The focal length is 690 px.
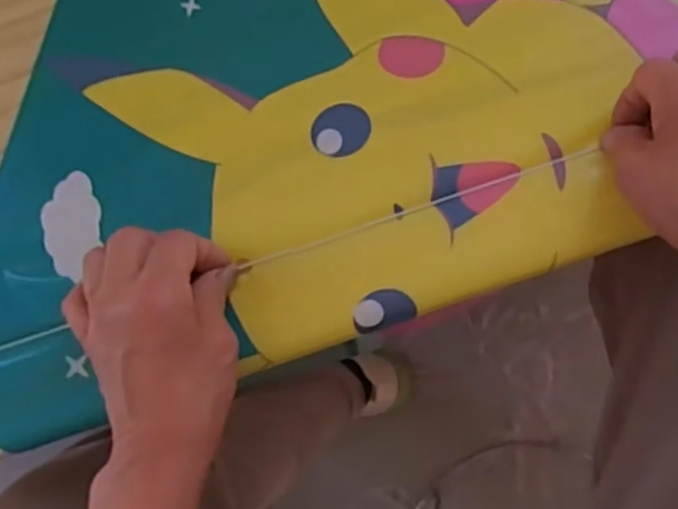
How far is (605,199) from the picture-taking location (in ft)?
1.265

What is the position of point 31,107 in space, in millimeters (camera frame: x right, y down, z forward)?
(-195, -95, 470)

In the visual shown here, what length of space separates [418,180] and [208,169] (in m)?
0.133

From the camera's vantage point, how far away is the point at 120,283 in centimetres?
37.6

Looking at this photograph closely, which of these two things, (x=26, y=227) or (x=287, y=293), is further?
(x=26, y=227)

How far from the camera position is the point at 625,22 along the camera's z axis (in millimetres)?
409

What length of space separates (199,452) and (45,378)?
0.517 ft

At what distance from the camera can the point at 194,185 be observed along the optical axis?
0.445m

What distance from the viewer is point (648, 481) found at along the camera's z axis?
15.21 inches

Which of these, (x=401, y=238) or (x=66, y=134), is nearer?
(x=401, y=238)

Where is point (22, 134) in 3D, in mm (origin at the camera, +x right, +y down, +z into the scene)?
(-200, -77, 470)

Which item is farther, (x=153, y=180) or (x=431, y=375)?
(x=431, y=375)

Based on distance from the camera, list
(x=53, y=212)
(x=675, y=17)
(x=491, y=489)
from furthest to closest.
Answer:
(x=491, y=489)
(x=53, y=212)
(x=675, y=17)

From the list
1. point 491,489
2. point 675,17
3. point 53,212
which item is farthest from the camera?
point 491,489

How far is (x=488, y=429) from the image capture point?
2.883 feet

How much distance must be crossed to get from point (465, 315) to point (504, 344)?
6.3 cm

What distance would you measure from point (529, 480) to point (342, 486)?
0.772ft

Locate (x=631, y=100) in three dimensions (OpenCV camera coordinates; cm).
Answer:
(16.5, -8.7, 37.2)

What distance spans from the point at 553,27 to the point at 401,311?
7.84 inches

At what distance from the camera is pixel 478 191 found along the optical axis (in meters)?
0.408

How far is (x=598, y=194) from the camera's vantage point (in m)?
0.388

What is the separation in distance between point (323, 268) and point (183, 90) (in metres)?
0.147

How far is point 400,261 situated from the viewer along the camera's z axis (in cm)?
41.3
